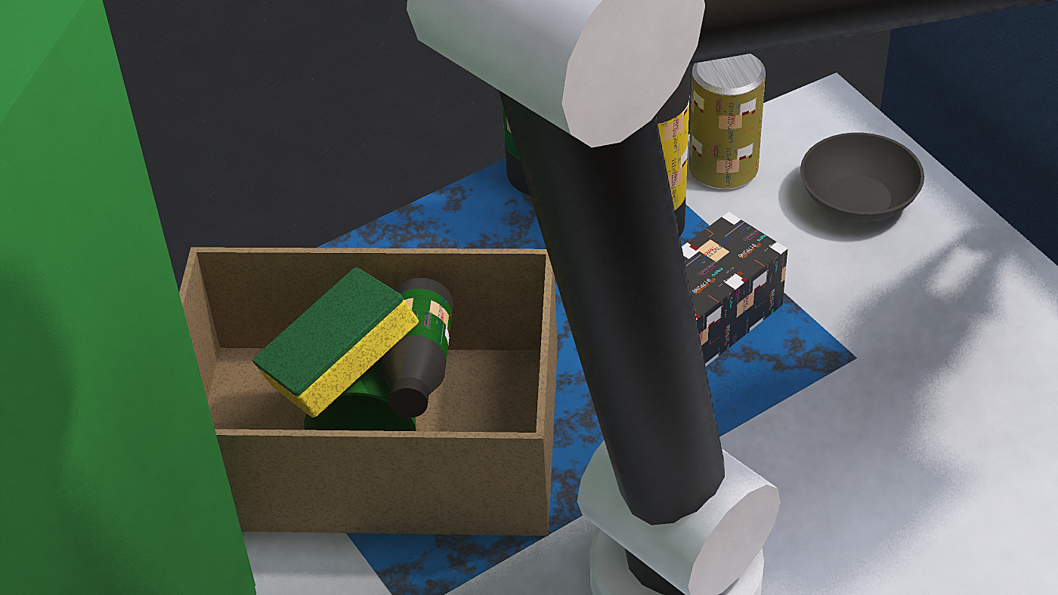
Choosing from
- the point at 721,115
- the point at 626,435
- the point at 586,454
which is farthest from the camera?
the point at 721,115

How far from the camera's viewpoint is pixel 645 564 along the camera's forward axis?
1.28 metres

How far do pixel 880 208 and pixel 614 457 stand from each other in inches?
21.49

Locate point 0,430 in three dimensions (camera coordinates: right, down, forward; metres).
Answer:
(-0.274, 0.069, 0.909)

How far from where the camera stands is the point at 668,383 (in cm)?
108.0

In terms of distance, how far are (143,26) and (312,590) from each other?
1.72 m

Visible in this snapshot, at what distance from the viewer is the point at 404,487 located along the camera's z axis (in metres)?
1.34

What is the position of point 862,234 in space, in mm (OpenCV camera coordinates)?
(305, -58, 1600)

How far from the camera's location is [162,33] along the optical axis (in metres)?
2.85

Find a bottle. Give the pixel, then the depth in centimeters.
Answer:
[419,348], 135.5 centimeters

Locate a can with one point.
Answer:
(726,121)

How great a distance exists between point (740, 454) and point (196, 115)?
1.50 m

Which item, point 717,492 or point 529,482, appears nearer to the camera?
point 717,492

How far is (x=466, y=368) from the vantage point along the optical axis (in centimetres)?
149.9

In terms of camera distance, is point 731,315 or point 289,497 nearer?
point 289,497

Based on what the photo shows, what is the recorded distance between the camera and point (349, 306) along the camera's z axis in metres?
1.37

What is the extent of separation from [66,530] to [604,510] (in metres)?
0.41

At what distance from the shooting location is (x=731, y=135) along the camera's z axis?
5.236 ft

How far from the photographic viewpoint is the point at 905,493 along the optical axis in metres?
1.39
